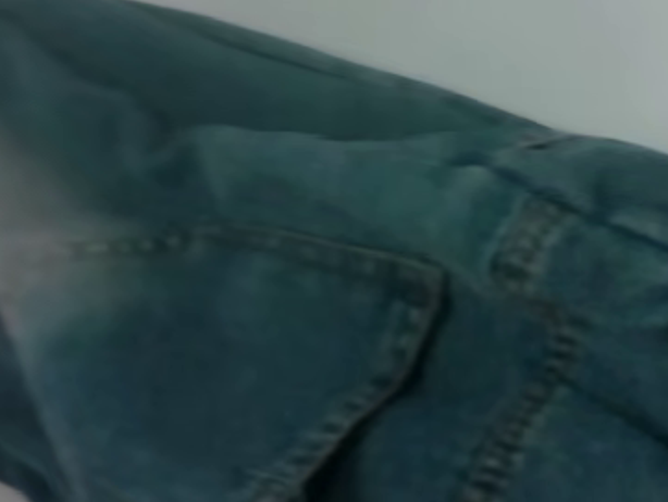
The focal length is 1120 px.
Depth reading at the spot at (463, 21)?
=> ~398 millimeters
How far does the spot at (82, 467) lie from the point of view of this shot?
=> ~345 millimeters
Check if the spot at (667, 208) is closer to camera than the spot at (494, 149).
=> yes
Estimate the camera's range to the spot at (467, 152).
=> ~345 millimeters
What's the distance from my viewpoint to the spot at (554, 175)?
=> ~317 millimeters
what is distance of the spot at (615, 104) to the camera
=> ~351 millimeters
